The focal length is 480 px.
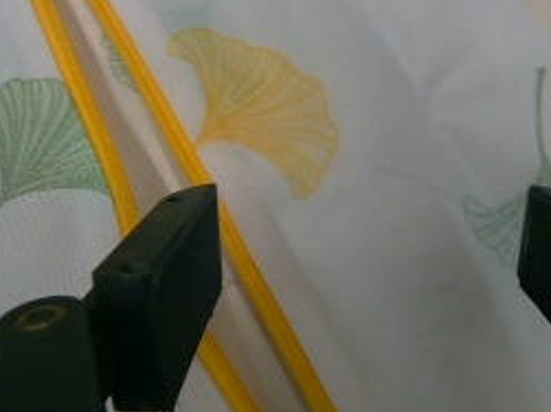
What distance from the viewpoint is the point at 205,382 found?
12.0cm

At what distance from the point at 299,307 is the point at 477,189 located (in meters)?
0.06

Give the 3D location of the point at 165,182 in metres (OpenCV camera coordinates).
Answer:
(-0.028, -0.006, 0.128)

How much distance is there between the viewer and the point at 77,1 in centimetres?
13.8

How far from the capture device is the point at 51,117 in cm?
13.2

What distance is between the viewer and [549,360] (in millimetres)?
118

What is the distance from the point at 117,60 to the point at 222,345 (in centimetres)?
8.1

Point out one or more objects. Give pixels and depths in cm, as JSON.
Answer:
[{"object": "zipper", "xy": [183, 156], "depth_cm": 12.9}]

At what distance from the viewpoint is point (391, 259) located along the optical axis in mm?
124

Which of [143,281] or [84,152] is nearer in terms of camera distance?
[143,281]

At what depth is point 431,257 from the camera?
123 mm

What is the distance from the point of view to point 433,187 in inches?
4.96

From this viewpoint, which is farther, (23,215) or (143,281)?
(23,215)

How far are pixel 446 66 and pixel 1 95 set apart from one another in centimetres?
12.3

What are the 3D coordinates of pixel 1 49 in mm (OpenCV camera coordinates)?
(-75, -43, 138)

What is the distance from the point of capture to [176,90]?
13.2 cm

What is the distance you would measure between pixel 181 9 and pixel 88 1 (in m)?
0.03

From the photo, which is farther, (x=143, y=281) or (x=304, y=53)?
(x=304, y=53)
